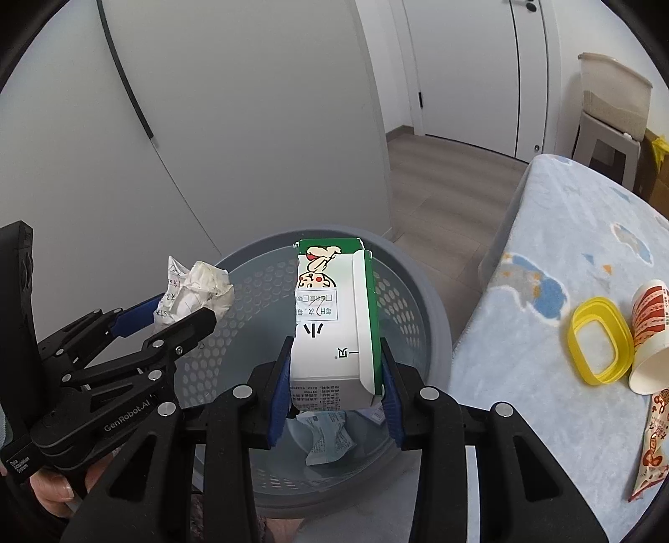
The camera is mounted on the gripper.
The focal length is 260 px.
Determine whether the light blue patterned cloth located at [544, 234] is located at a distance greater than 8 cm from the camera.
Yep

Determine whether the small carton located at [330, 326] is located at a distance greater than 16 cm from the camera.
Nope

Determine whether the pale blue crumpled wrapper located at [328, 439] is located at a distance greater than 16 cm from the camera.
Yep

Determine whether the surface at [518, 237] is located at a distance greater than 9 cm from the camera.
Yep

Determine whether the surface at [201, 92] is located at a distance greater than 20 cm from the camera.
Yep

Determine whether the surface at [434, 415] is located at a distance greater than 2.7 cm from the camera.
Yep

